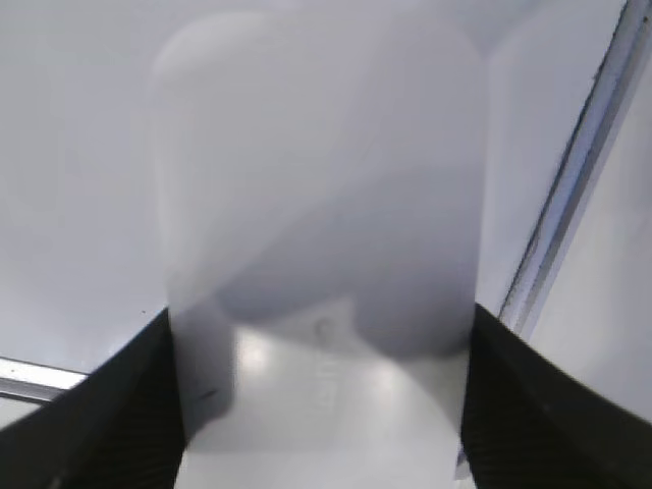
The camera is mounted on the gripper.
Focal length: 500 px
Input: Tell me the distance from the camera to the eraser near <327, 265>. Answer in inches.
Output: 3.7 inches
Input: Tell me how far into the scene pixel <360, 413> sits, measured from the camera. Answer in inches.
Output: 4.1 inches
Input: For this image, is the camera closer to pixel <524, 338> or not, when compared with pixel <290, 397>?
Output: no
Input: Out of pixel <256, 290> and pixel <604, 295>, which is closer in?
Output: pixel <256, 290>
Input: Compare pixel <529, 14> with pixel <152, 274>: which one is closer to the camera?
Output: pixel <529, 14>
